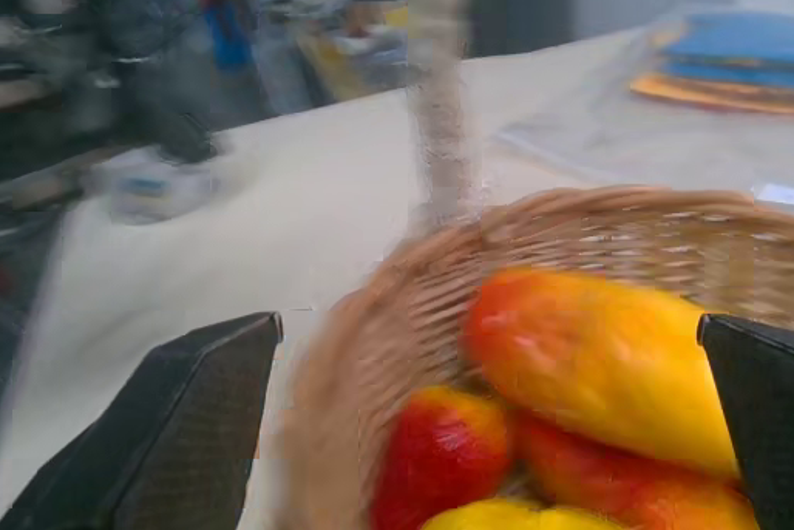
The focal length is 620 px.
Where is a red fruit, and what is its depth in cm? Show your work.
Pixel: (444, 455)
Endpoints: (372, 499), (503, 411)
Span in the image = sqrt((503 - 372)**2 + (499 - 411)**2) = 158 px
Actual span ~ 5.5 cm
Distance = focal length * actual span / span in the image = 620 * 5.5 / 158 = 21.6 cm
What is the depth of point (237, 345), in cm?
8.4
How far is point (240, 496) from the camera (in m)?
0.083
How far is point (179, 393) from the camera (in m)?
0.067
